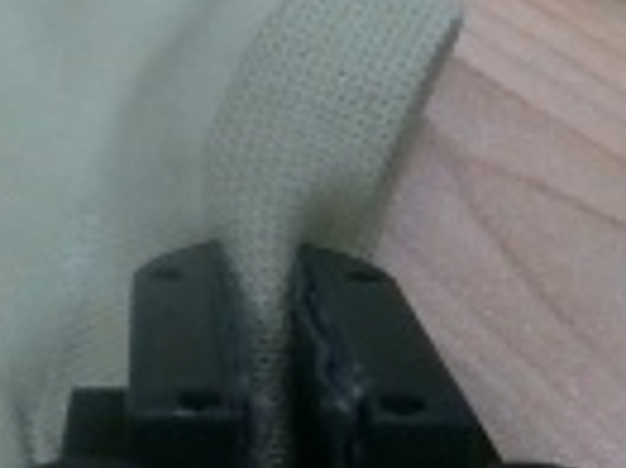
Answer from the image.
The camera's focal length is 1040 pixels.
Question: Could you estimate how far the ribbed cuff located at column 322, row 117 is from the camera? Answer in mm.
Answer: 103 mm

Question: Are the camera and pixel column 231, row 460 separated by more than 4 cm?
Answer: yes

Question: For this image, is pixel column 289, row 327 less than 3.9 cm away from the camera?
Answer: no

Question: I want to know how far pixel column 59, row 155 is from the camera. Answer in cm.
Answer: 10.3 cm

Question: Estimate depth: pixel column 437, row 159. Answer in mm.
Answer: 122 mm

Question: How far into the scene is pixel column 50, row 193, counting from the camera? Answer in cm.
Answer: 10.1 cm

